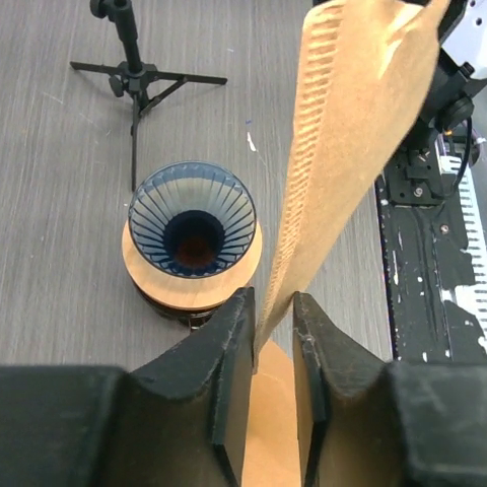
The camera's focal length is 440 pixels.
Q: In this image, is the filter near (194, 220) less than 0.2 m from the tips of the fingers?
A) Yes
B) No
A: B
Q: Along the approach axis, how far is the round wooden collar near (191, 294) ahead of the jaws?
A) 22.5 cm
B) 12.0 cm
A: B
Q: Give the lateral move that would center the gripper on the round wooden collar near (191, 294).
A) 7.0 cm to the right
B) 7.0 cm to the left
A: B
